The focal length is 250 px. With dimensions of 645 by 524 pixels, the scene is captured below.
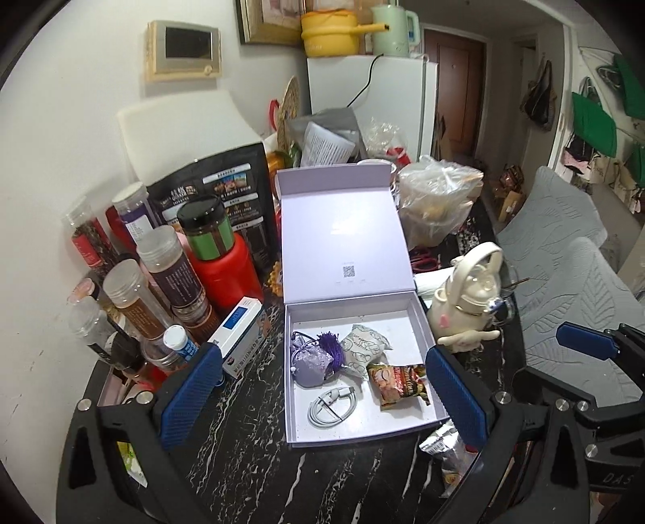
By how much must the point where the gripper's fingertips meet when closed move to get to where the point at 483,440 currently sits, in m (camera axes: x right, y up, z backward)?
(0.051, -0.017, 0.079)

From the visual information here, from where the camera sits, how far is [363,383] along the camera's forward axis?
35.2cm

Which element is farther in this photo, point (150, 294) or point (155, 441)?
point (150, 294)

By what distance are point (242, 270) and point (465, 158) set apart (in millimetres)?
3810

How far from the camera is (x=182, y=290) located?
11.60 inches

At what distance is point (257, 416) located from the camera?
32.4 centimetres

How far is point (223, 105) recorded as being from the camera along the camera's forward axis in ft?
1.62

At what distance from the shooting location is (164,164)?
0.38m

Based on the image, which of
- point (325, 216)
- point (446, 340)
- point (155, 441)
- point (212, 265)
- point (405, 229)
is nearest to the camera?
point (155, 441)

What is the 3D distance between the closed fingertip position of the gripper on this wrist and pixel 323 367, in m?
0.23

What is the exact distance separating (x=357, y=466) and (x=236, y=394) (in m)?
0.22

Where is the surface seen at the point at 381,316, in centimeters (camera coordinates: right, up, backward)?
(10.9, -7.8, -43.4)

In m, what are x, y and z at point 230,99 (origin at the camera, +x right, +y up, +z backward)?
(-0.243, 0.465, -0.512)

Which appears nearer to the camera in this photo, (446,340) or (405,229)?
(446,340)

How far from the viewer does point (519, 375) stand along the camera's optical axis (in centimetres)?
9.1

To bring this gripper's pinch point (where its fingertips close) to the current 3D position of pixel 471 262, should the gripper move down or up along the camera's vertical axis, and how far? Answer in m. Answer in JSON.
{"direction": "up", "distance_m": 0.048}

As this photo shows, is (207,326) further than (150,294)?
Yes

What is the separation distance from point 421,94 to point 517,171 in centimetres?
177.7

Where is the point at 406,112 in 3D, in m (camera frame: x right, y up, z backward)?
(0.333, 0.627, -0.778)

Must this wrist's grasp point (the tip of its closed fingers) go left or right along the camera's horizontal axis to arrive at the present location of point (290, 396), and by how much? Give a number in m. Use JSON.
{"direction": "left", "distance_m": 0.044}

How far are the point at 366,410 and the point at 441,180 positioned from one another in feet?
1.44

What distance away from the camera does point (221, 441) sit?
0.29 m

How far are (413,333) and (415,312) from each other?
0.127 ft

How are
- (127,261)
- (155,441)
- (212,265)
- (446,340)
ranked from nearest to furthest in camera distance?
1. (155,441)
2. (127,261)
3. (446,340)
4. (212,265)

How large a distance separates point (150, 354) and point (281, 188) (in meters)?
0.38

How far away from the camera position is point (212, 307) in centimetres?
37.2

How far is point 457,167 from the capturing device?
1.417ft
